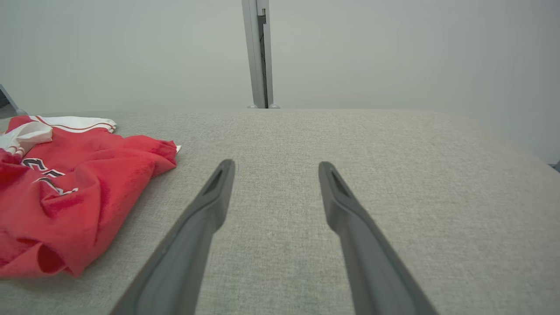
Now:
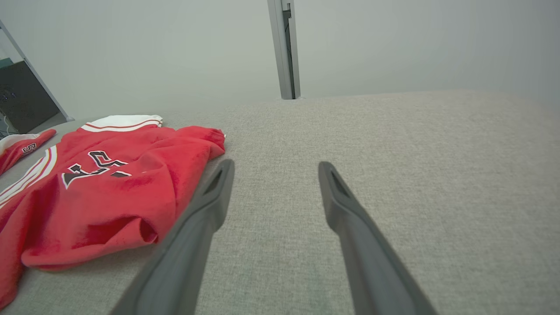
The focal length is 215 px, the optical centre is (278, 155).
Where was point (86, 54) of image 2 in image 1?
[43, 43]
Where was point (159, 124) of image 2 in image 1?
[110, 129]
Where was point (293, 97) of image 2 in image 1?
[266, 105]
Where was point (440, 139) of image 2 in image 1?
[399, 162]
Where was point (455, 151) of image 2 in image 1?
[412, 175]
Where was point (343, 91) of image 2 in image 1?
[315, 102]
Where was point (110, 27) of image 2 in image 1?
[71, 17]
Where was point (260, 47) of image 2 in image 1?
[233, 52]
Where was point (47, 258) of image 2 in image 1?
out of view
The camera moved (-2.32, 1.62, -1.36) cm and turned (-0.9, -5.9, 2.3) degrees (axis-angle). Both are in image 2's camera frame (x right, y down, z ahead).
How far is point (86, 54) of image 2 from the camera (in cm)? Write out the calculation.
Match in image 1: (43, 43)
Lens distortion: too large to triangulate
Depth by eye ~ 71.2 cm
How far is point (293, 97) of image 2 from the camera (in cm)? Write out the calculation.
Match in image 1: (266, 105)
Lens distortion: small
Without the rotation = (266, 105) rotated by (0.9, 5.9, -2.3) degrees = (286, 102)
Shift in x = 286 - 293 = -7 px, too small to triangulate
Depth by eye ~ 70.9 cm
